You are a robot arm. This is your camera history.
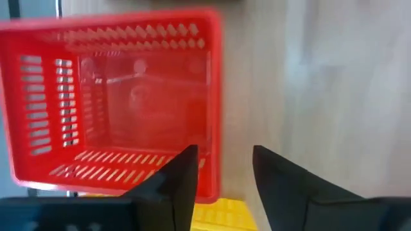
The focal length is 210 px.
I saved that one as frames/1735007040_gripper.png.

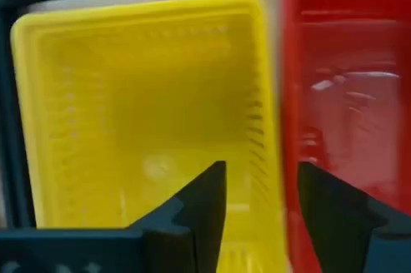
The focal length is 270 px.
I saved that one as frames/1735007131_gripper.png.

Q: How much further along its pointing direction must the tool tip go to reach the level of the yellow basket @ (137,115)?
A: 12.1 cm
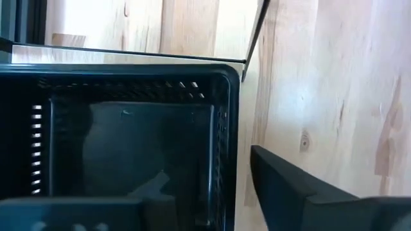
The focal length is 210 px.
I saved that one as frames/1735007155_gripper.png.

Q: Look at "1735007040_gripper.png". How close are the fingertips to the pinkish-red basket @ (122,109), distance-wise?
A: 18.6 cm
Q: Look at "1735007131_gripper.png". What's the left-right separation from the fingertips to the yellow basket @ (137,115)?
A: 9.6 cm left
